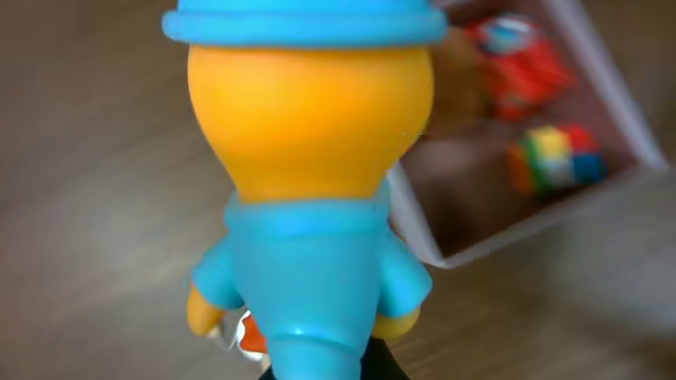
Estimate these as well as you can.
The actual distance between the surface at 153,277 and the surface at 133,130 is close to 153 mm.
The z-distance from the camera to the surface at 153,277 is 338 mm.
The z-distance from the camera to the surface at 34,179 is 350 mm.
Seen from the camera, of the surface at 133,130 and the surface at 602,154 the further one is the surface at 133,130.
